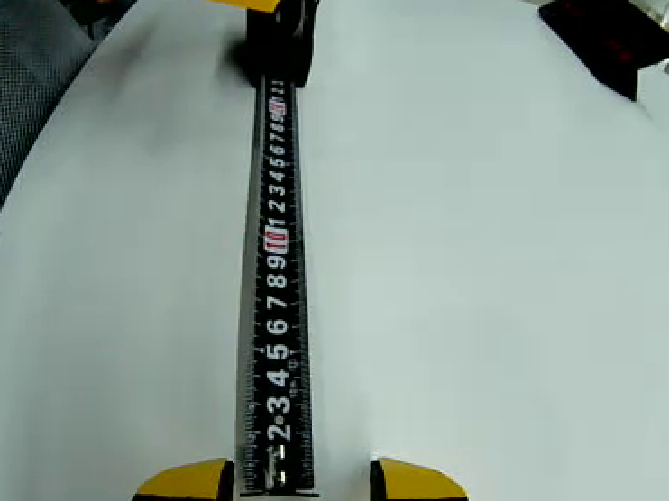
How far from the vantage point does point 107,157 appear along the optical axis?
0.197 m

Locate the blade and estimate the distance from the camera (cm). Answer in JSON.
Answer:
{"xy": [274, 265], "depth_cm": 15.5}

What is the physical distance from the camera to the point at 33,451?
0.106 m

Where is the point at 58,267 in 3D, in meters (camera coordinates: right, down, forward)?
(-0.137, 0.007, 0.154)

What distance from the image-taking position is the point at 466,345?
16.0 cm

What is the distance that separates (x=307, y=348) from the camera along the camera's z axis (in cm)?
14.3

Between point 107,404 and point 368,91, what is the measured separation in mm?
244

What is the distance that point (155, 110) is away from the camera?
22.3 cm

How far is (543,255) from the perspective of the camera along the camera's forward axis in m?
0.193

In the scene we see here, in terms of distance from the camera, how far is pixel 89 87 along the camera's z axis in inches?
9.46

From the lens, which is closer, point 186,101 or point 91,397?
point 91,397

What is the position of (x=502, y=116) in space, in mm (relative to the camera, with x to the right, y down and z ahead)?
(129, -103, 259)

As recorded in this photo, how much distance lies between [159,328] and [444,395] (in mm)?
123

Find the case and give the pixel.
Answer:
(282, 13)

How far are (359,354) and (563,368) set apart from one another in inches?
4.14

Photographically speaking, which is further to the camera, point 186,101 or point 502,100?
point 502,100

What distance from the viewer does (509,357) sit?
15.9cm

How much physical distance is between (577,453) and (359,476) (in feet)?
0.357

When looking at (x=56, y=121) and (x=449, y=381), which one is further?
(x=56, y=121)
